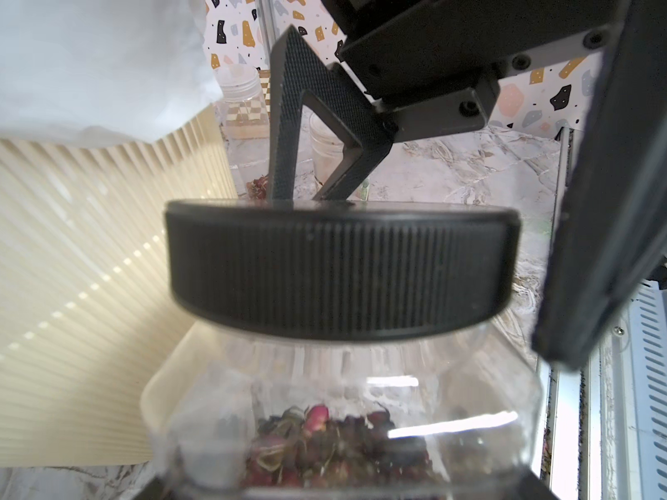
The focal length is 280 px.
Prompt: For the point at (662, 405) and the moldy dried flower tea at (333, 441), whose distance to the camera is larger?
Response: The point at (662, 405).

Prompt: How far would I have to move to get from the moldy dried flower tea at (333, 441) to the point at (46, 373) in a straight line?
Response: 12 cm.

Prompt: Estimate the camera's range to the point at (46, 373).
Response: 11 cm.

